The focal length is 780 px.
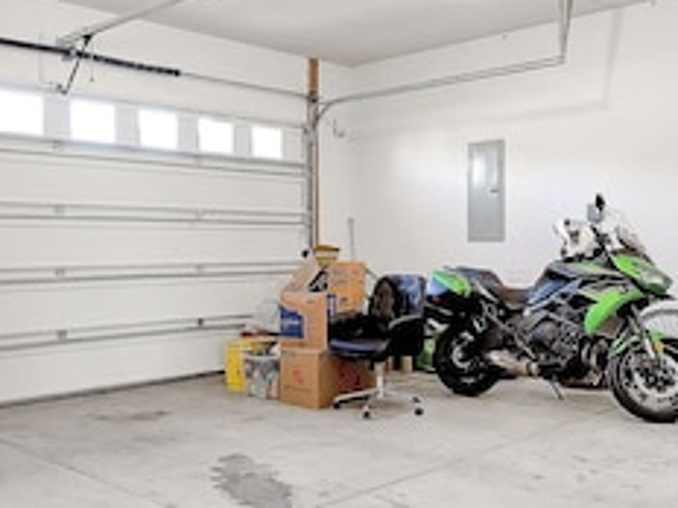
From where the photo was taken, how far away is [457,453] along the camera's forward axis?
3959 millimetres

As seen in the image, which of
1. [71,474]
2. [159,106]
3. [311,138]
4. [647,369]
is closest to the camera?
[71,474]

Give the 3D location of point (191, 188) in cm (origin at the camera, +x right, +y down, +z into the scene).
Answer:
(-122, -53, 626)

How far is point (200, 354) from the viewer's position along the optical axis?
6.31m

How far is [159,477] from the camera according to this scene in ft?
11.5

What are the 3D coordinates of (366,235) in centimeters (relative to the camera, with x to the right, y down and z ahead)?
(24, -18, 757)

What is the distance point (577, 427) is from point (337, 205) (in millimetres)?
3597

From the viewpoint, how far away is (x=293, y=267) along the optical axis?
713 cm

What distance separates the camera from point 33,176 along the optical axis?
17.2ft

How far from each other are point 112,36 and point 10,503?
369 centimetres

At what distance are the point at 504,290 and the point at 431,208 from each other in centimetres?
127

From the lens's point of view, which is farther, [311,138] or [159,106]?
[311,138]

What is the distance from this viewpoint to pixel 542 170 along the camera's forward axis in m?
6.30

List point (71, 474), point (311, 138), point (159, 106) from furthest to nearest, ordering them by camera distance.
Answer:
point (311, 138) > point (159, 106) > point (71, 474)

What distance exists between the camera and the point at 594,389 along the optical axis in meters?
5.63

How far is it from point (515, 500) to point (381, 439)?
109 centimetres

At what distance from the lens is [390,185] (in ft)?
24.2

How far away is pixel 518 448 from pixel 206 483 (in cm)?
166

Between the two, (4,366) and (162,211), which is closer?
(4,366)

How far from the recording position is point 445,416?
4.87m

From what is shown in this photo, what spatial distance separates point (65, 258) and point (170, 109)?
149 cm

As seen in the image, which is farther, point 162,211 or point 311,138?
point 311,138

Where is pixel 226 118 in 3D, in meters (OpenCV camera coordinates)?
(-0.97, -1.14, 6.52)
